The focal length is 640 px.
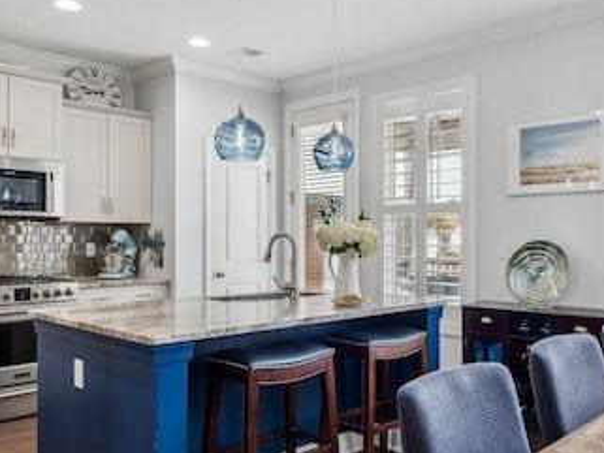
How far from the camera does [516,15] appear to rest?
4.01 m

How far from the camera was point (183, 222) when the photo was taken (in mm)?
5301

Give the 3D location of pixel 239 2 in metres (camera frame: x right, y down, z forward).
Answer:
(-0.36, -1.37, 4.00)

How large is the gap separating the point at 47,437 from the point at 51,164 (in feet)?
7.91

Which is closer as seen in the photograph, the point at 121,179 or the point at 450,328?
the point at 450,328

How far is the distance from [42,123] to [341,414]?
312 cm

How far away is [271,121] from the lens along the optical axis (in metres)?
5.91

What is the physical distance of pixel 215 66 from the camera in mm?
5406

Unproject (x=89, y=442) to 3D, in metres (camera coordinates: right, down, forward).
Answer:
(-0.85, 0.88, 2.70)

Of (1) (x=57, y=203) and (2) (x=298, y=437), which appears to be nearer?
(2) (x=298, y=437)

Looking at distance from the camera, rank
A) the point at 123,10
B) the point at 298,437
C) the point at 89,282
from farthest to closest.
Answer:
the point at 89,282
the point at 123,10
the point at 298,437

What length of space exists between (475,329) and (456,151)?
4.37 feet

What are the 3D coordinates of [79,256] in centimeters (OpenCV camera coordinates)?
(-179, 25, 548)

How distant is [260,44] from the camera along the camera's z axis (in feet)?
15.7

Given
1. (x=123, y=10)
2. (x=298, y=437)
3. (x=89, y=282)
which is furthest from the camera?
(x=89, y=282)

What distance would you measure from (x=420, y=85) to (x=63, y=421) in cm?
329

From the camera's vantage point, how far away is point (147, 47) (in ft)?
16.3

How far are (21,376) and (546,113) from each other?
3.84 metres

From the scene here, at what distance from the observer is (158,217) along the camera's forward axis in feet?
17.9

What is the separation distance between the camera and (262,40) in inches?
185

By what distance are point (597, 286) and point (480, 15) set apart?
1872 millimetres

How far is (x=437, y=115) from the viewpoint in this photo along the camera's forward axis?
4644 mm
